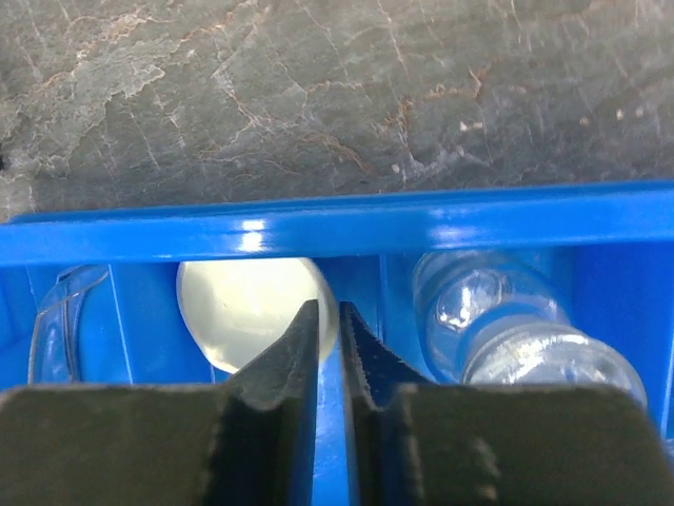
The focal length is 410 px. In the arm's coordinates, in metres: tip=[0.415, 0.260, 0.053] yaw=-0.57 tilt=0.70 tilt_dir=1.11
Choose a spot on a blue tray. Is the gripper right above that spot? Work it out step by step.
Blue tray: at (600, 239)
Spot straight below the gripper: (337, 289)
Error right in the image ≈ 0.064 m
Error up in the image ≈ 0.033 m
Image right, in the arm's axes = (cos(yaw), sin(yaw)) = (cos(-0.57), sin(-0.57)) = (0.842, -0.540)
Image up, in the arm's axes = (-sin(yaw), cos(yaw)) = (0.540, 0.842)
Move = error right × image right + error up × image up = 0.064 × (0.842, -0.540) + 0.033 × (0.540, 0.842) = (0.072, -0.007) m
New position = tip + move = (0.415, 0.260) + (0.072, -0.007) = (0.487, 0.253) m
Length of the move = √(0.072² + (-0.007)²) = 0.072 m
Lined up (within 0.02 m)? 0.072 ≥ 0.02, so no
